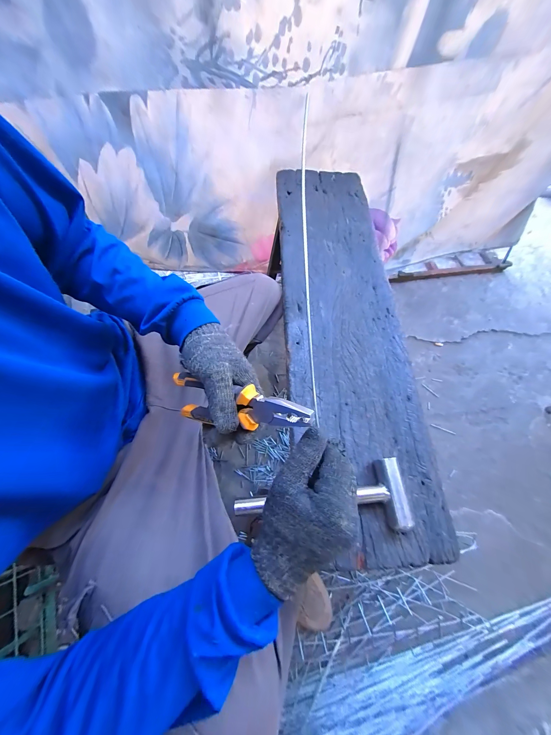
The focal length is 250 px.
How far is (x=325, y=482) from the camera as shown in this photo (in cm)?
22.9

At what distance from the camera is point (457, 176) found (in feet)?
2.884

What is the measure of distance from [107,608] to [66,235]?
41.2 centimetres

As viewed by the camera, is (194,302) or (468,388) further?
(468,388)

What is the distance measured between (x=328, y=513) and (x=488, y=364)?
3.569 ft

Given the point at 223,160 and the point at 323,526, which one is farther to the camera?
the point at 223,160

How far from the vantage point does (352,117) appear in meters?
0.747

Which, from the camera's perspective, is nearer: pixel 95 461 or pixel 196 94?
pixel 95 461

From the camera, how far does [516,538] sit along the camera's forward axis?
719mm

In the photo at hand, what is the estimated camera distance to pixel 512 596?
666 millimetres

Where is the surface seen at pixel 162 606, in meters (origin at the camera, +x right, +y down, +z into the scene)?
(-0.108, 0.228, 0.235)

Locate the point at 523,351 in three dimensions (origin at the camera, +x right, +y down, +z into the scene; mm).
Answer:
(993, -66, 985)

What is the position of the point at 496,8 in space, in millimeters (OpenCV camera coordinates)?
(542, -880, 602)

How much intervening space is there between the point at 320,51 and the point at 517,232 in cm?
104.8

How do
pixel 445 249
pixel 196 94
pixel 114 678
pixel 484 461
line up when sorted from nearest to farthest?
pixel 114 678 < pixel 196 94 < pixel 484 461 < pixel 445 249

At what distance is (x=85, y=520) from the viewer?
12.25 inches

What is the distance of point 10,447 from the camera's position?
18.7 centimetres

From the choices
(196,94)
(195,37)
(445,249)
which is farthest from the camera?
(445,249)

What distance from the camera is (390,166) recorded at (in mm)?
845

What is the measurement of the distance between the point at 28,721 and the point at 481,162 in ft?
4.794

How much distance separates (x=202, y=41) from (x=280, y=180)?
0.296 m

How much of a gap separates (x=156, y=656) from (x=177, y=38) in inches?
38.95

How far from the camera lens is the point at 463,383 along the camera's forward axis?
36.07 inches
